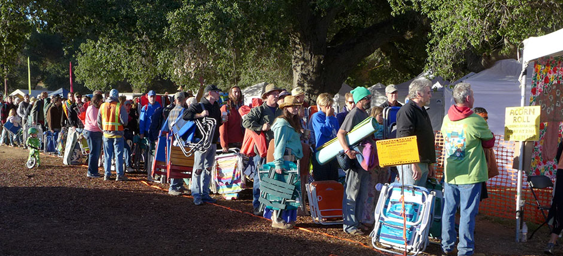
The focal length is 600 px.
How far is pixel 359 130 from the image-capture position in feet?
21.5

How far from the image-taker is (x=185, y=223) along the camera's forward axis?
7.63 m

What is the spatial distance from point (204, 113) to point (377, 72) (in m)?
19.9

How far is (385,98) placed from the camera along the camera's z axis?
19.4m

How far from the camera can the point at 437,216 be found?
668cm

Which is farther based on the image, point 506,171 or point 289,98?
point 506,171

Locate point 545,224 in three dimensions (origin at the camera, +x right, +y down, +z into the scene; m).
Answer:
(3.31, 1.21, 7.28)

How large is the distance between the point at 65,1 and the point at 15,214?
36.2ft

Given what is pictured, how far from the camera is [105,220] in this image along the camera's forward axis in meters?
7.77

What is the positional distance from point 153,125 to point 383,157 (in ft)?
21.9

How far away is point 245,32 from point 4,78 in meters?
8.17

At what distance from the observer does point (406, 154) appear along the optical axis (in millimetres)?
5810

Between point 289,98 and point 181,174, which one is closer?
point 289,98

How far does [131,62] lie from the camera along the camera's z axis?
18.8m

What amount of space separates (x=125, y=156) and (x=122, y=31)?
19.7 feet

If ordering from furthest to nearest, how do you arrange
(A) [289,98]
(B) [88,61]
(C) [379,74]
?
(B) [88,61] > (C) [379,74] > (A) [289,98]

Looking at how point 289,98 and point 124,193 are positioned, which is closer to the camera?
point 289,98

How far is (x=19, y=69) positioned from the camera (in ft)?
167

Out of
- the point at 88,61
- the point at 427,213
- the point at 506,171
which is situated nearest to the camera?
the point at 427,213

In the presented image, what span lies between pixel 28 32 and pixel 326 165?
482 inches

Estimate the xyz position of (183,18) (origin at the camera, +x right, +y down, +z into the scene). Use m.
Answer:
(-2.46, -2.75, 15.32)

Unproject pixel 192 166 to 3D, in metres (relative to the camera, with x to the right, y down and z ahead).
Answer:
(-1.42, 0.63, 9.71)

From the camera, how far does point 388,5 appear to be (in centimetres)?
1872
